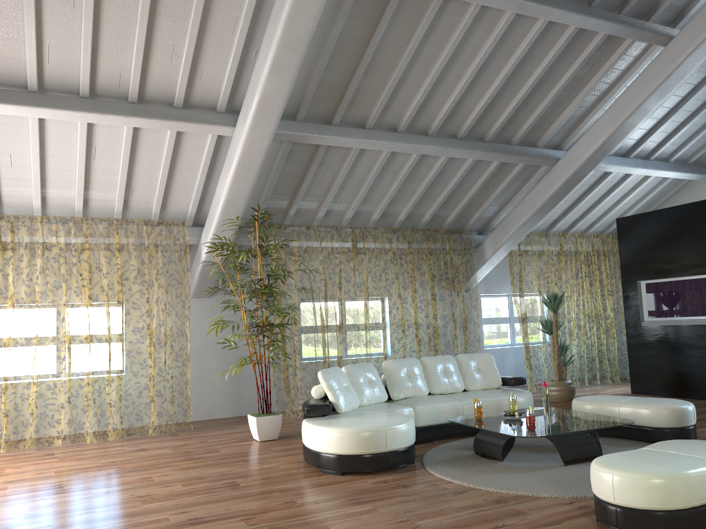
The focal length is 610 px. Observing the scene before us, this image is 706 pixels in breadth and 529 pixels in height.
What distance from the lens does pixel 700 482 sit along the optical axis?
3210mm

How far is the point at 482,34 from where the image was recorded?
630 cm

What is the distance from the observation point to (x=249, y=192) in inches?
263

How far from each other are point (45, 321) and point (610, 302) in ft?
60.0

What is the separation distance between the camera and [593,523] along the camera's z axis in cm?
349

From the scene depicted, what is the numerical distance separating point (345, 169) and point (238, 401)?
3.54m

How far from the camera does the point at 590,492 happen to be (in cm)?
403

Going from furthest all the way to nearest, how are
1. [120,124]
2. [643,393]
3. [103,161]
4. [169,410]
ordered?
[169,410] → [643,393] → [103,161] → [120,124]

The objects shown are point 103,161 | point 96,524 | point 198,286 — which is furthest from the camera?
point 198,286

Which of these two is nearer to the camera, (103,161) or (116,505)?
(116,505)

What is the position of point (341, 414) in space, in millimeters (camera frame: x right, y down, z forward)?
(-104, 1367, 5572)

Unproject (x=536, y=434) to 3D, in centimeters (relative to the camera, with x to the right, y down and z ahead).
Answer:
(138, 128, 458)

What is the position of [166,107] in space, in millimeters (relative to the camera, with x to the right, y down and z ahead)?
(-1841, -1548, 6034)

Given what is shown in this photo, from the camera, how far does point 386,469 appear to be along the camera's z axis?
16.0 feet

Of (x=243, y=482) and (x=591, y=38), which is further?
(x=591, y=38)

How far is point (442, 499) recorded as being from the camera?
4101 millimetres

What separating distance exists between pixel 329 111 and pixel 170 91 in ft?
5.58

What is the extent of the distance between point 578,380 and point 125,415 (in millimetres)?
11026

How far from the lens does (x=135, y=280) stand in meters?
13.5

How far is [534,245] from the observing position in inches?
591

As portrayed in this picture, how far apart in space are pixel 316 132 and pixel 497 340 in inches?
225

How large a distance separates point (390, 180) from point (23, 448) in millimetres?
9993

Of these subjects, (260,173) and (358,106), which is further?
(260,173)
